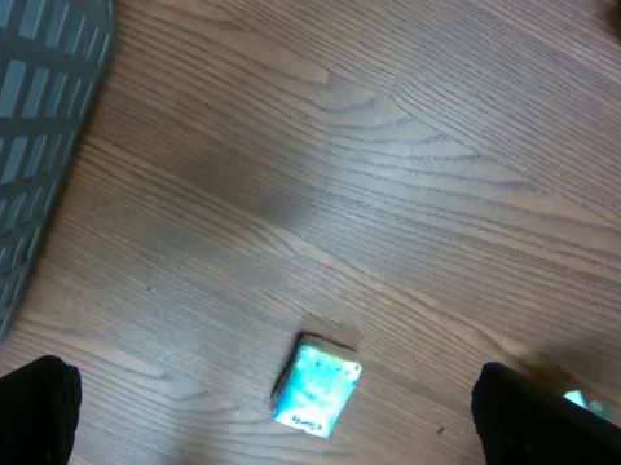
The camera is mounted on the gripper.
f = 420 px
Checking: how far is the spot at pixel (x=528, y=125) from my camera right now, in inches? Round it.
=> 13 in
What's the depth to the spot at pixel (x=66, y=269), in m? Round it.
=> 0.33 m
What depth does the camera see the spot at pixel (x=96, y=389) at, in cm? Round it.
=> 36 cm
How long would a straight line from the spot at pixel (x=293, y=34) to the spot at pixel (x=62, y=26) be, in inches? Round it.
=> 6 in
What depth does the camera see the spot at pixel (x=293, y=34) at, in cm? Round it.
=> 31 cm
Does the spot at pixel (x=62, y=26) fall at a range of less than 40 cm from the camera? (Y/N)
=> Y
